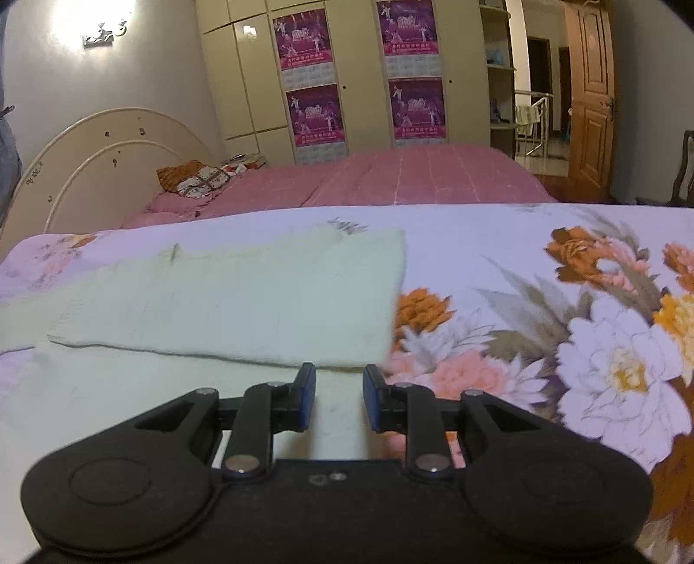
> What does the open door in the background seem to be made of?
The open door seems to be made of wood.
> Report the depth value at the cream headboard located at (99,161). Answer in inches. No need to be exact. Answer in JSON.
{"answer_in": 45}
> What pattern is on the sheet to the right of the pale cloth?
Large flowers and leaves
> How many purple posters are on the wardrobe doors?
Four
